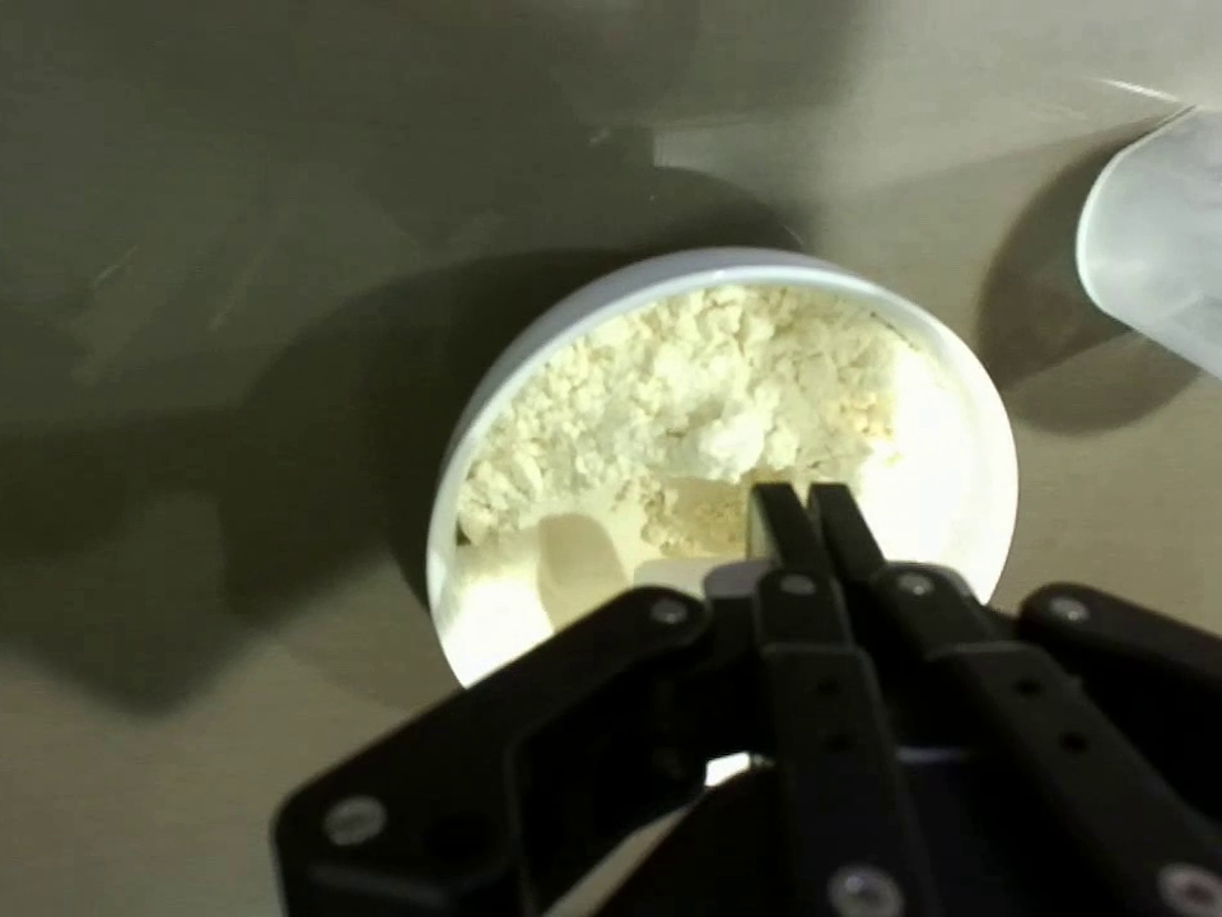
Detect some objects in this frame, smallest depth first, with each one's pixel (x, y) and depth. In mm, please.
1. pale yellow powder: [672, 409]; 236 mm
2. white bowl: [474, 642]; 250 mm

